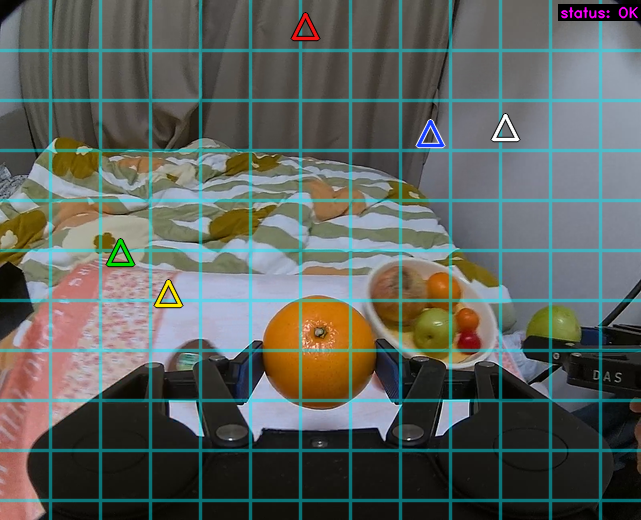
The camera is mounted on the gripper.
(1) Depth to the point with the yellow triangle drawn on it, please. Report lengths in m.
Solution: 0.361
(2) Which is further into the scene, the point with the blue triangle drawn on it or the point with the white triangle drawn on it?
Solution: point with the blue triangle drawn on it
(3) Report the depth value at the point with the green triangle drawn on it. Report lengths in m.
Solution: 0.647
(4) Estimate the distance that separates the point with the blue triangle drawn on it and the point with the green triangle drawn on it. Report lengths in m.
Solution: 1.345
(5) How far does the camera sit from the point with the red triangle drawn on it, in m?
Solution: 0.949
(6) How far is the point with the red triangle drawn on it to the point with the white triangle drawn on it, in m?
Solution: 0.925
